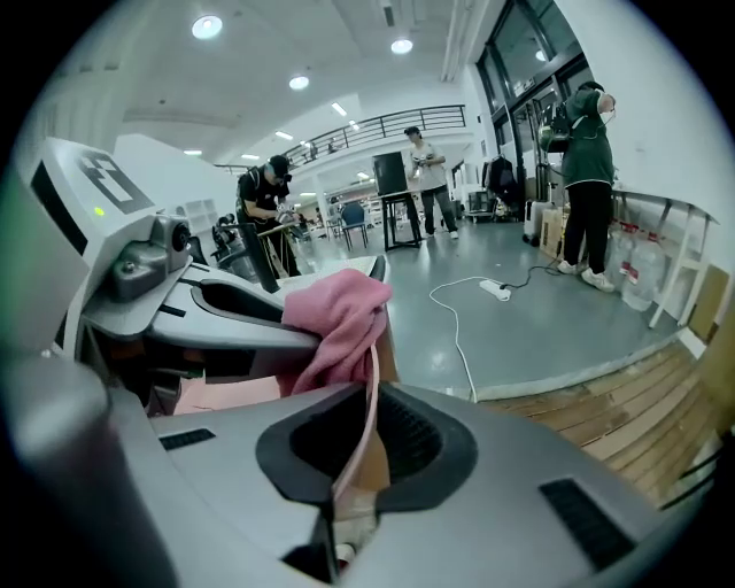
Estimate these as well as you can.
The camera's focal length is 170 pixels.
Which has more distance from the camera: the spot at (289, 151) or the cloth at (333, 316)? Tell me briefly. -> the spot at (289, 151)
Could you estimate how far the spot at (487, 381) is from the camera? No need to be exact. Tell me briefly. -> Looks like 559 mm.
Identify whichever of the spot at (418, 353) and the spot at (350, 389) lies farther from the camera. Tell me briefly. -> The spot at (418, 353).
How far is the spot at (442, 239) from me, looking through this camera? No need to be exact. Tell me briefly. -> Its depth is about 2487 mm.
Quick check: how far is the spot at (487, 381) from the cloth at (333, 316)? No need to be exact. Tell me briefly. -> roughly 716 mm
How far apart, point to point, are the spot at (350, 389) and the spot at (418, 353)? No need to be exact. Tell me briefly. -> Around 758 mm, point to point.
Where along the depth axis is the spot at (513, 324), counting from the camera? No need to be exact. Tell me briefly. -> Somewhere near 759 mm.
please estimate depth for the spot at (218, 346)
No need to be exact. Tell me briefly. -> The spot at (218, 346) sits about 65 mm away.
